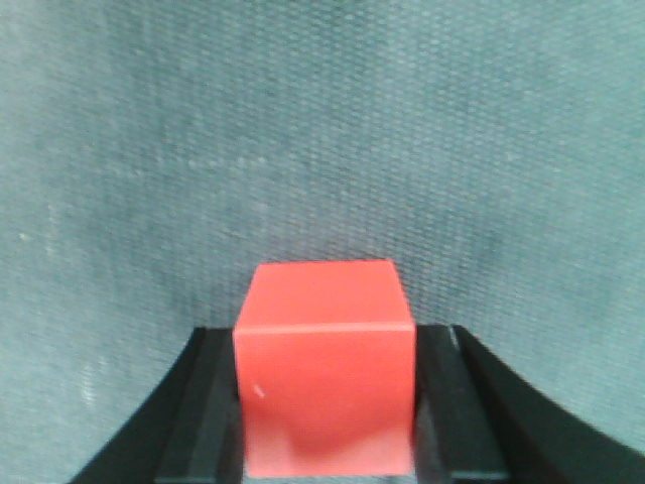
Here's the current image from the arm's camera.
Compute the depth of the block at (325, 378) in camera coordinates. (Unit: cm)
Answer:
9.5 centimetres
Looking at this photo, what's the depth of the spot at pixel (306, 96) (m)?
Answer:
0.109 metres
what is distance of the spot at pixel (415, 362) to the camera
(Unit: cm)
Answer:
10.0 centimetres
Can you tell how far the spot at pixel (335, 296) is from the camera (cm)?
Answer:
10.3 centimetres
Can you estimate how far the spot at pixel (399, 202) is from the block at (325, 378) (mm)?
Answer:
44 millimetres
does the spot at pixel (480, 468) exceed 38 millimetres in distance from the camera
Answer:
Yes
